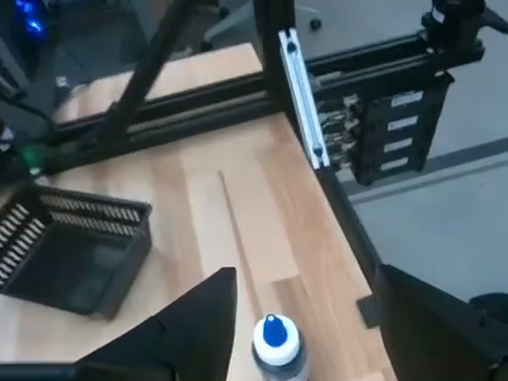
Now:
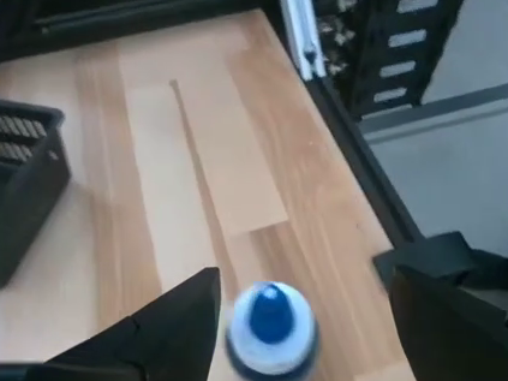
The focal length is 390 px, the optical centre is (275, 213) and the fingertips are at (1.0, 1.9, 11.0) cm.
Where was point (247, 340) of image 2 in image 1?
[261, 345]
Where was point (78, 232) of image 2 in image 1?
[157, 282]
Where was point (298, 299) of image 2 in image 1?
[291, 322]
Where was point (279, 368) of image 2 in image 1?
[280, 360]
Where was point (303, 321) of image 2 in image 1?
[292, 332]
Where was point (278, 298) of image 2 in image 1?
[277, 320]
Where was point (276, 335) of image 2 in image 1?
[278, 343]
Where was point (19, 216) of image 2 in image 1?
[126, 274]
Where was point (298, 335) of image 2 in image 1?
[290, 342]
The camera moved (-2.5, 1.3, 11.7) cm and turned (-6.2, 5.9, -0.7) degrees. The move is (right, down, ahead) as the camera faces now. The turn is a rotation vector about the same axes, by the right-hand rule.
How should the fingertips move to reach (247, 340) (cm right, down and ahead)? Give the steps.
Match in image 1: (261, 345)
Lens distortion: small
Corrected for the turn = (261, 345) rotated by (6.2, -5.9, 0.7) degrees = (220, 300)
Parallax in y = 300 - 340 = -40 px
Pixels from centre = 300 - 213 = 87 px
Depth = (focal length · move down - pixels from centre · move ahead) / parallax = (390 · 1.3 - 87 · 11.7) / (-40) = (507 - 1017.9) / (-40) = -510.9 / (-40) = 12.8 cm
Right of the camera = (x - centre x) · depth / focal length = (247 - 275) · 12.8 / 390 = -0.9 cm
Down from the camera = (y - centre y) · depth / focal length = (340 - 213) · 12.8 / 390 = 4.2 cm
From the fingertips = (right, down, depth) - fingertips = (-0.9, 4.2, 12.8) - (1.0, 1.9, 11.0) = (-1.9, 2.3, 1.8) cm
Between the fingers? no
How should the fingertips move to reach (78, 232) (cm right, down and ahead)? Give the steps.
Match in image 1: (157, 282)
Lens distortion: small
Corrected for the turn = (157, 282) rotated by (6.2, -5.9, 0.7) degrees = (113, 239)
Parallax in x = 113 - 78 = 35 px
Pixels from centre = 113 - 275 = -162 px
Depth = (focal length · move right - pixels from centre · move ahead) / parallax = (390 · (-2.5) - (-162) · 11.7) / 35 = (-975 - (-1895.4)) / 35 = 920.4 / 35 = 26.3 cm
Right of the camera = (x - centre x) · depth / focal length = (78 - 275) · 26.3 / 390 = -13.3 cm
Down from the camera = (y - centre y) · depth / focal length = (232 - 213) · 26.3 / 390 = 1.3 cm
From the fingertips = (right, down, depth) - fingertips = (-13.3, 1.3, 26.3) - (1.0, 1.9, 11.0) = (-14.3, -0.6, 15.3) cm
Between the fingers? no
